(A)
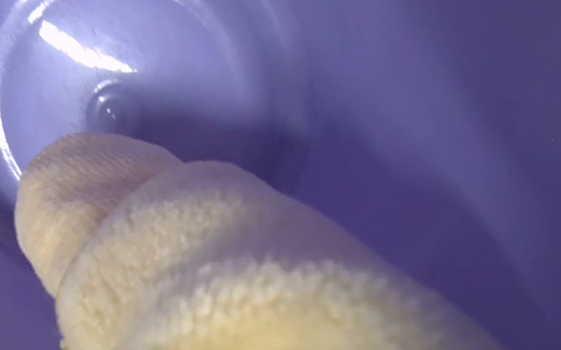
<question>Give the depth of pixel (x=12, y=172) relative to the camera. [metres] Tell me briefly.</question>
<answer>From the lens, pixel (x=12, y=172) is about 0.167 metres away.</answer>
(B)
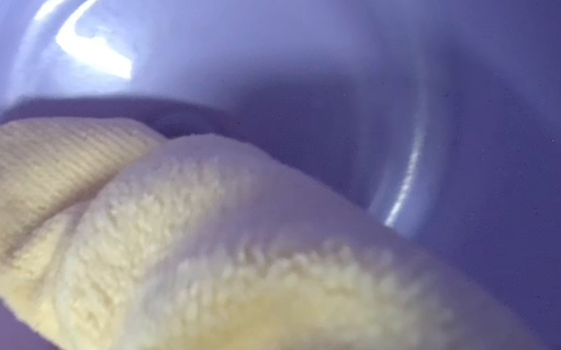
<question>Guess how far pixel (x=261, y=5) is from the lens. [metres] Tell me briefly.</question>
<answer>The distance between the lens and pixel (x=261, y=5) is 0.140 metres.</answer>
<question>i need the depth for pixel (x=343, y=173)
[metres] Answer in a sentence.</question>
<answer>The estimated depth of pixel (x=343, y=173) from the camera is 0.155 metres.</answer>
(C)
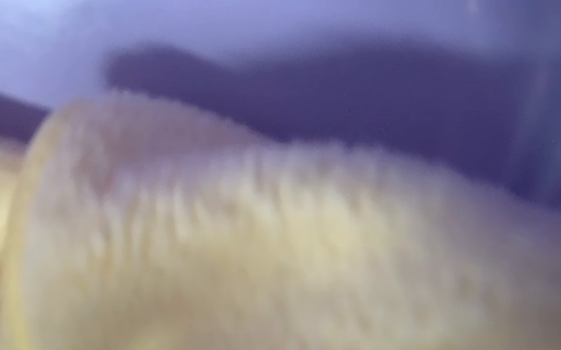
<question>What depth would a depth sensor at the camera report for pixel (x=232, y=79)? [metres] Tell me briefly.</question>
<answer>Measured from the camera, pixel (x=232, y=79) is 0.082 metres away.</answer>
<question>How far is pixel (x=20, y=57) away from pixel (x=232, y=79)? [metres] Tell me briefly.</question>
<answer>The distance of pixel (x=20, y=57) from pixel (x=232, y=79) is about 0.037 metres.</answer>
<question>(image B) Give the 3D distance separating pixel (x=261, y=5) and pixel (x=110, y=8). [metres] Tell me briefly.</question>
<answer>distance from pixel (x=261, y=5) to pixel (x=110, y=8) is roughly 0.044 metres</answer>
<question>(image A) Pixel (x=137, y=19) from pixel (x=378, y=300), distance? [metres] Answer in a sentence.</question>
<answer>The actual distance between pixel (x=137, y=19) and pixel (x=378, y=300) is close to 0.133 metres.</answer>
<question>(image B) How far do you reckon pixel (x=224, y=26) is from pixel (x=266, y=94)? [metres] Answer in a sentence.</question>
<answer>Measured point to point, pixel (x=224, y=26) and pixel (x=266, y=94) are 0.023 metres apart.</answer>
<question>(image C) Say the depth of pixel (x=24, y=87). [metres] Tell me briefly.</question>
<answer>Looking through the camera, pixel (x=24, y=87) is about 0.076 metres away.</answer>
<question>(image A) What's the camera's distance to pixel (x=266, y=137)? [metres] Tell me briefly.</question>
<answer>The camera's distance to pixel (x=266, y=137) comes out to 0.174 metres.</answer>
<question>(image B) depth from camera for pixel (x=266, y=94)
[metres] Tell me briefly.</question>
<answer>The z-distance from the camera to pixel (x=266, y=94) is 0.146 metres.</answer>
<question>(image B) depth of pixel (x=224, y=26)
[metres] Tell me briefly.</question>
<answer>The range from the camera to pixel (x=224, y=26) is 0.139 metres.</answer>
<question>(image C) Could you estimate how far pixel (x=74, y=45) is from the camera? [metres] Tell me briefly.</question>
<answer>The camera sees pixel (x=74, y=45) at a depth of 0.075 metres.</answer>
